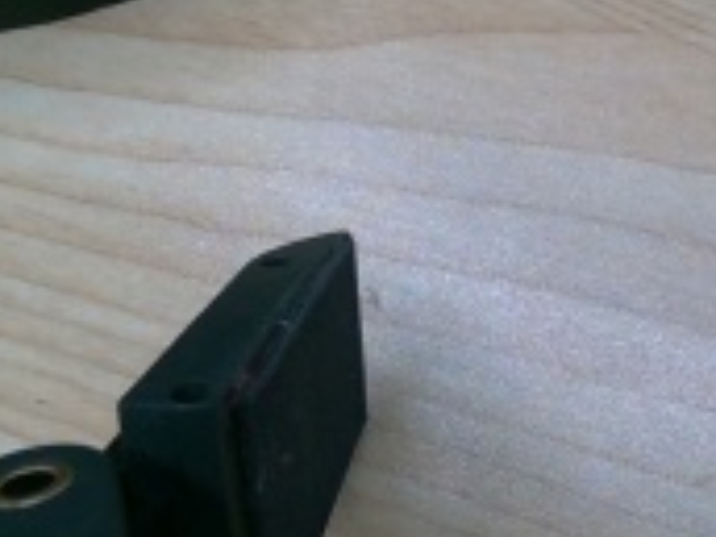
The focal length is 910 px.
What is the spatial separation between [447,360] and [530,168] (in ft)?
0.096

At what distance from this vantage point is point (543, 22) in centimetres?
13.2

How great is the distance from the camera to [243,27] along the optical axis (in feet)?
0.464

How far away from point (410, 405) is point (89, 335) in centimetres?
4.1

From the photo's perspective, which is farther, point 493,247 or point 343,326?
point 493,247

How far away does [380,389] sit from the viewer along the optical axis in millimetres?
109

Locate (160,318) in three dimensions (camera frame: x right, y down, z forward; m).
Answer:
(-0.023, 0.006, 0.120)

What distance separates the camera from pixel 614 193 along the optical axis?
116mm

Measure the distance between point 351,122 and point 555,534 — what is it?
0.207 feet

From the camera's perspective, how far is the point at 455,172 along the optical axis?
4.80 inches

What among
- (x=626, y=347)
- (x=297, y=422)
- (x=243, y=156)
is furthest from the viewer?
(x=243, y=156)

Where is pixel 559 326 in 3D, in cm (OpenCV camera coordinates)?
(2.5, 0.7, 10.8)

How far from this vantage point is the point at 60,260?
0.417 ft

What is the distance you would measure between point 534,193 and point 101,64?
0.220 ft

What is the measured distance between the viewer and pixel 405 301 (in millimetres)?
114

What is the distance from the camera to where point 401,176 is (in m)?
0.123

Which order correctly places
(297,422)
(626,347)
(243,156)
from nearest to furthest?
(297,422), (626,347), (243,156)

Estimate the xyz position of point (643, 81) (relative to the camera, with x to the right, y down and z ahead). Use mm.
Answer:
(40, -27, 124)

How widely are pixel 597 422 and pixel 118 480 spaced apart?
5.6cm

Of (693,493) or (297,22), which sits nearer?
(693,493)

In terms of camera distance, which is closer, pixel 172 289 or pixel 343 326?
pixel 343 326

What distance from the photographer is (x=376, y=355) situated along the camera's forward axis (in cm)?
11.2
